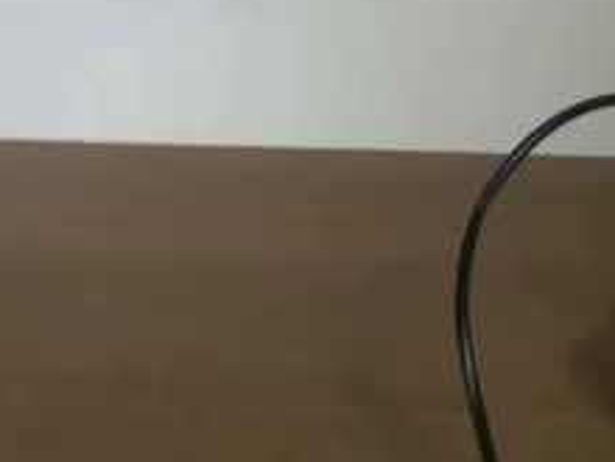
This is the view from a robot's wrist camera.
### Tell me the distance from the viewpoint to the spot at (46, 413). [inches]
I'd say 15.4 in.

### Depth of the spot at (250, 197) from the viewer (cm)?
Looks like 56.3 cm.

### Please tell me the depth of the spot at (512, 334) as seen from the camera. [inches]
Somewhere near 16.7 in.

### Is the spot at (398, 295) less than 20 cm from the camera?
no

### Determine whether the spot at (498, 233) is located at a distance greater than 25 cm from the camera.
yes

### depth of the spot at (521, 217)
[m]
0.532 m from the camera.

